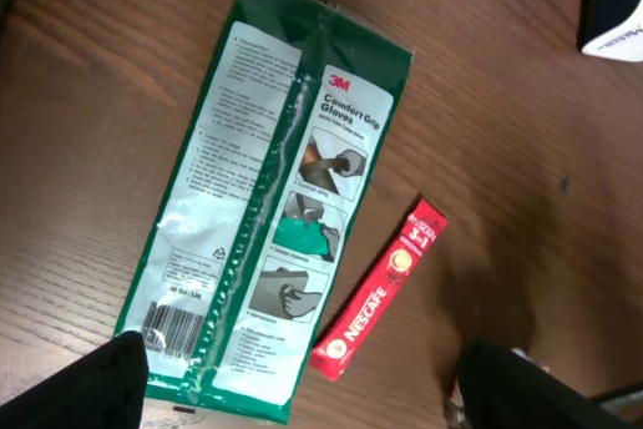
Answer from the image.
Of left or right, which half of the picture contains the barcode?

left

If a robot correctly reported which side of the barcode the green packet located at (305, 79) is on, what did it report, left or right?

right

